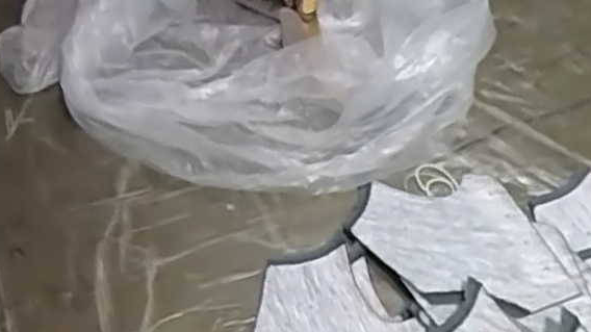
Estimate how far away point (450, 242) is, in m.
0.46
